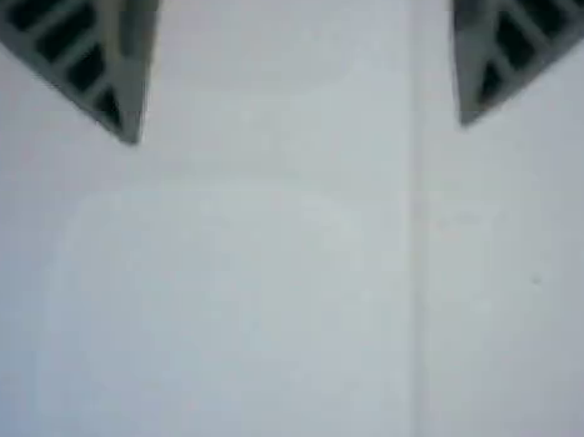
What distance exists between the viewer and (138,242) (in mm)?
217

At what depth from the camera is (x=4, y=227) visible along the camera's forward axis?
0.215 m

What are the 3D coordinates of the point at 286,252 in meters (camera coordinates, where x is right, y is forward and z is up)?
(-0.002, 0.219, -0.013)

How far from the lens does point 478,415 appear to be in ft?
0.773

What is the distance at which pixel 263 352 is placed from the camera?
22.8 cm

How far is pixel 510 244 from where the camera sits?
0.219 metres

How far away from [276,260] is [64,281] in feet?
0.279

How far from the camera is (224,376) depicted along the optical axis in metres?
0.230

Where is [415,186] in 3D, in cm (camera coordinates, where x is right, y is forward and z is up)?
(4.6, 21.3, 1.2)

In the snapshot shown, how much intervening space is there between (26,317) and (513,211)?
0.638ft

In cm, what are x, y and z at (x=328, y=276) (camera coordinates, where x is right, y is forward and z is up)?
(1.4, 22.1, -2.3)

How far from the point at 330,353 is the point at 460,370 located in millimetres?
53

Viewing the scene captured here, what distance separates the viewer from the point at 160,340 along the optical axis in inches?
8.91

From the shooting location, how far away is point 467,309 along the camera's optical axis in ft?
0.737

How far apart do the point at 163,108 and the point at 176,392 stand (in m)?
0.116

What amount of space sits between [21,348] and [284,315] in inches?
4.30

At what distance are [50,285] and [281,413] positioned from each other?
108 mm

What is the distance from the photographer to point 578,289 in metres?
0.223
